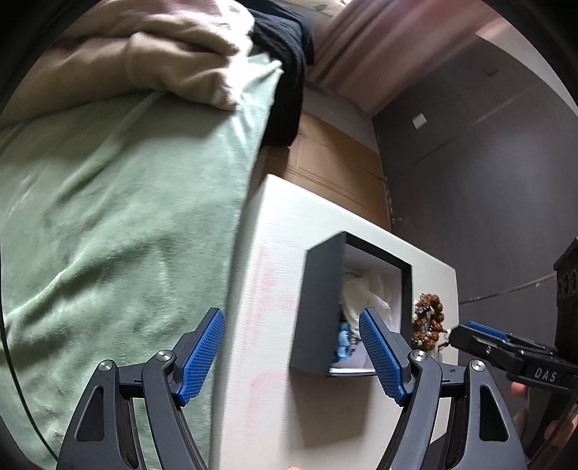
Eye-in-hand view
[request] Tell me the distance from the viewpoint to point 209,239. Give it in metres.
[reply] 0.186 metres from the camera.
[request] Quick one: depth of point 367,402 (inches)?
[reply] 8.2 inches or so.
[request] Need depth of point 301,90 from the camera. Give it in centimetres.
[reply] Close to 55.1 centimetres.
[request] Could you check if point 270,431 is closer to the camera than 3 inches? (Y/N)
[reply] N.
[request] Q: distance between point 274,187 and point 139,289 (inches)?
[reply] Somewhere around 6.6 inches.
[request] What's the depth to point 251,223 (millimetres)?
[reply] Around 221 millimetres.
